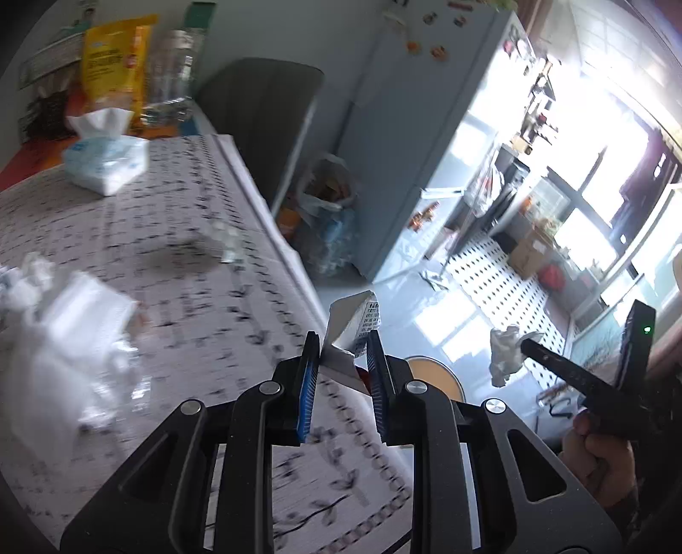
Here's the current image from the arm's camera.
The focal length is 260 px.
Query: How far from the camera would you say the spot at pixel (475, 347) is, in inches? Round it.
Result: 51 inches
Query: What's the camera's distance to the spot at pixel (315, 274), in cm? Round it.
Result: 124 centimeters
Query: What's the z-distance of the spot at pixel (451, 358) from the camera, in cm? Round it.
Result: 119 centimeters
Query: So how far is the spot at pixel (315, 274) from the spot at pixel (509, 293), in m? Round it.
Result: 1.61 meters
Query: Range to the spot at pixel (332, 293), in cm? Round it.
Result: 122 centimeters
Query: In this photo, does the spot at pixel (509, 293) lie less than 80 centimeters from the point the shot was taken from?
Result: Nope
